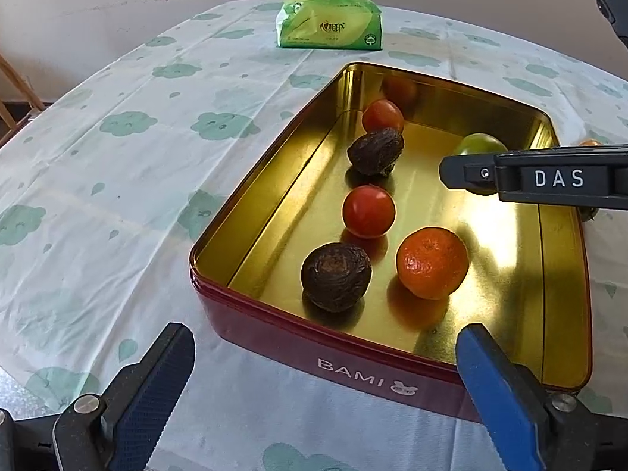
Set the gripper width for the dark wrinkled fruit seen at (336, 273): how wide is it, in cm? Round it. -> 3 cm
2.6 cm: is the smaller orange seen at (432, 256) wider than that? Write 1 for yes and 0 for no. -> 1
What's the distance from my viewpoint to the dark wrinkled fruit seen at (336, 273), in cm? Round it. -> 18 cm
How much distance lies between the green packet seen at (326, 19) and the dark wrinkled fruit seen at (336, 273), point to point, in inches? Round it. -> 15 in
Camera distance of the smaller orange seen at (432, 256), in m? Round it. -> 0.17 m
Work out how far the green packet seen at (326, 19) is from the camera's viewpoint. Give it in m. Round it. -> 0.41 m
